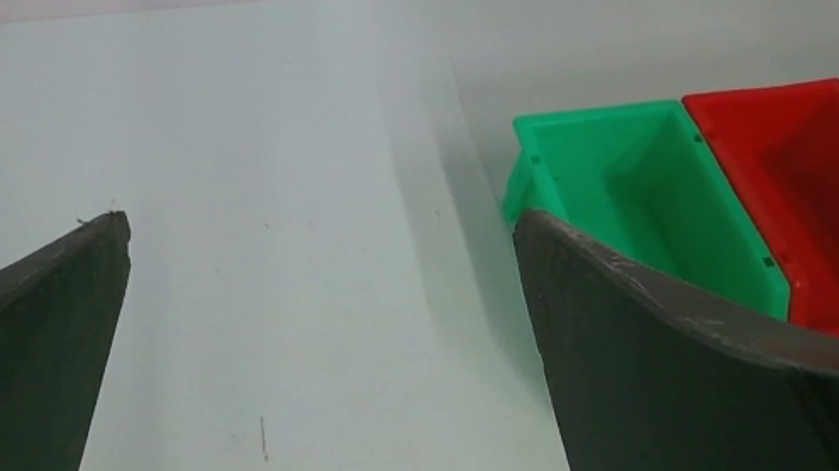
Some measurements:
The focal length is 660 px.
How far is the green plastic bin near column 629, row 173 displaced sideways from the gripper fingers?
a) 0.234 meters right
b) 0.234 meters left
a)

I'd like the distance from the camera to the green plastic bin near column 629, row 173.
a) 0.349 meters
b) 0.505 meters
b)

